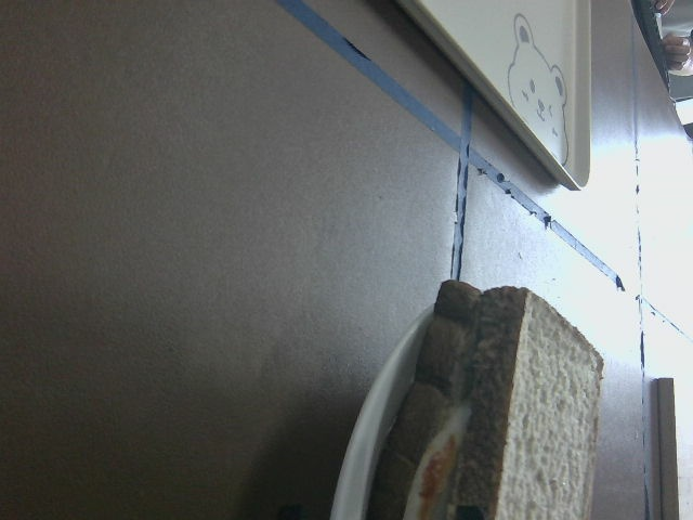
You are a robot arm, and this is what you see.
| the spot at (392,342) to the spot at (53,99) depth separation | 9.5 centimeters |
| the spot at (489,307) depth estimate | 17.7 centimeters |
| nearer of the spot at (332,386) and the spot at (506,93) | the spot at (332,386) |
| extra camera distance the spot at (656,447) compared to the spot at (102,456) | 42.6 centimeters |
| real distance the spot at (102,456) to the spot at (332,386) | 8.7 centimeters |
